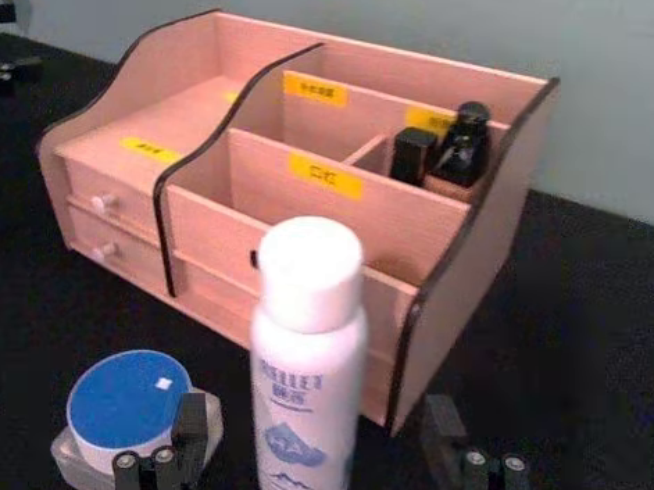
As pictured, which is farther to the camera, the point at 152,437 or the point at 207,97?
the point at 207,97

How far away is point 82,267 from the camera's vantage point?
0.387 metres

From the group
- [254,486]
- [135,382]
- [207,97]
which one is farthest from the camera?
[207,97]

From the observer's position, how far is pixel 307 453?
21.9 centimetres

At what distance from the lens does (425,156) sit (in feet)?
0.973

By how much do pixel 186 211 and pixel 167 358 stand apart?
0.092 m

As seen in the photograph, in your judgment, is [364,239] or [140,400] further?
[364,239]

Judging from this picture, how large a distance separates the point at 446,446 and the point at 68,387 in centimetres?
23.9

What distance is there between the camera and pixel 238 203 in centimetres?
36.9

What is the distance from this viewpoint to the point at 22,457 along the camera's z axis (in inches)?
10.55

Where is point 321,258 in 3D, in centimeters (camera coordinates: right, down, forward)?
(-0.2, 0.4, 17.8)

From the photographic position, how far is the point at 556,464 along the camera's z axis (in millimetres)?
282

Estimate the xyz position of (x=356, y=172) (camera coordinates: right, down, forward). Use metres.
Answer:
(0.016, -0.040, 0.303)

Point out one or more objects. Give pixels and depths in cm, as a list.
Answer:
- jar (133,421): 22.7 cm
- cleanser (306,371): 18.8 cm

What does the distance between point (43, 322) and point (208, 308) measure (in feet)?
0.351

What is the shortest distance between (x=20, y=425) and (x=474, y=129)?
285 mm

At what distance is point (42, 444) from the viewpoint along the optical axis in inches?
10.79

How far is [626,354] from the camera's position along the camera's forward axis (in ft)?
1.131
